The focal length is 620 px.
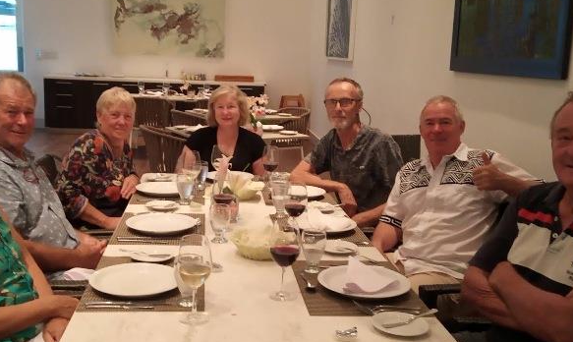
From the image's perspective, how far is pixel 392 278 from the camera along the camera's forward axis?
68.8 inches

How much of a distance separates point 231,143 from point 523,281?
7.53 ft

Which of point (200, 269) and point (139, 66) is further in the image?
point (139, 66)

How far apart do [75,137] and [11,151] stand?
815 centimetres

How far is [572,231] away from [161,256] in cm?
116

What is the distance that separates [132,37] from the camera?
420 inches

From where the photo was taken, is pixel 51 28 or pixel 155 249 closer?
pixel 155 249

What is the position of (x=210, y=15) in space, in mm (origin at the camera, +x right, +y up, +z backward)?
(-1304, 2677, -10697)

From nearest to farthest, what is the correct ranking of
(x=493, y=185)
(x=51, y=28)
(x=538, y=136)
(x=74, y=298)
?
(x=74, y=298)
(x=493, y=185)
(x=538, y=136)
(x=51, y=28)

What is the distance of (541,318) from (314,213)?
1143 millimetres

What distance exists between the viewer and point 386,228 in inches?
111

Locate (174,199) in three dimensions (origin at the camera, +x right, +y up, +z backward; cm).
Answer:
(-51, -13, -279)

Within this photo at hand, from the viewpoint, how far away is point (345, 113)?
3394 mm

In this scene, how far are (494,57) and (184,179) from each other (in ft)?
6.01

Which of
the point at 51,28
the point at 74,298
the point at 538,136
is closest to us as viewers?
the point at 74,298

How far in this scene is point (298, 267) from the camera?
6.22ft

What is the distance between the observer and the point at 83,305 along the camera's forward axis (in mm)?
1504

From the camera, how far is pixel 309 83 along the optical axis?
11.0 meters

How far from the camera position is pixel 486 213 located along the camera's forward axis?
101 inches

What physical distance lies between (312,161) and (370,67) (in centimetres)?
313

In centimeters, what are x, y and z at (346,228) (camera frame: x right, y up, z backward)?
(22, -22, -234)

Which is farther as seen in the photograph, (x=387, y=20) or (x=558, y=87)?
(x=387, y=20)

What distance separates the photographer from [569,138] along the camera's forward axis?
1753 mm
